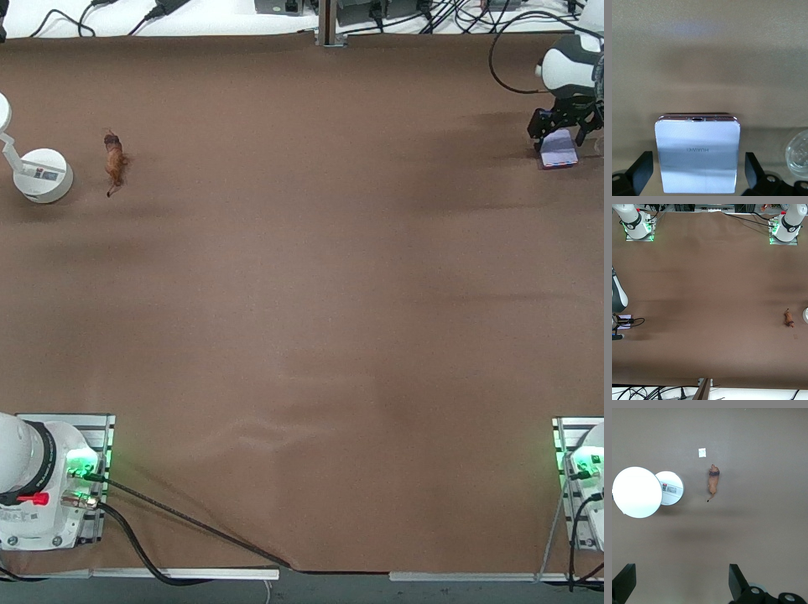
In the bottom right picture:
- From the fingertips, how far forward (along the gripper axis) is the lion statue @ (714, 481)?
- About 35.9 centimeters, forward only.
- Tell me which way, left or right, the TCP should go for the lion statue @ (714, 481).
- The answer is right.
